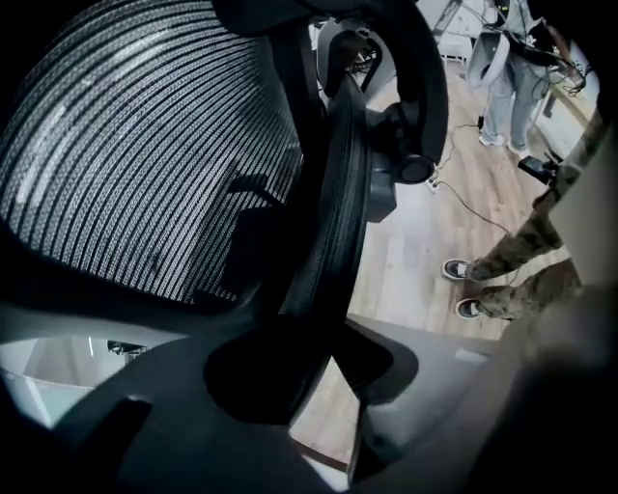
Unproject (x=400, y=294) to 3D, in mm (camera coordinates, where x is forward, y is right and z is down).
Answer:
(743, 525, 287)

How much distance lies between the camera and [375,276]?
83.8 cm

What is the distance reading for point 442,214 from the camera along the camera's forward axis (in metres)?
0.730

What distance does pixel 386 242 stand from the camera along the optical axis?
33.85 inches

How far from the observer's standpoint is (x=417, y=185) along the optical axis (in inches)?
33.36

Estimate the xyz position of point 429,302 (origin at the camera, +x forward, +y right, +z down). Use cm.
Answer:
(65.6, 67.4, 32.3)

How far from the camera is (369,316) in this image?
0.782 m

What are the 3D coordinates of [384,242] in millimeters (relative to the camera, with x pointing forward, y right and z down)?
(866, 477, -17)

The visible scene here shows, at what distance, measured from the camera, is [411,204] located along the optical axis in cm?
84.3

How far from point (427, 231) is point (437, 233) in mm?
69

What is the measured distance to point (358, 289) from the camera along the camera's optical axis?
2.818 feet

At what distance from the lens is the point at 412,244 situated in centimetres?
78.4

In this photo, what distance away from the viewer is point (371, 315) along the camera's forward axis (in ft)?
2.561
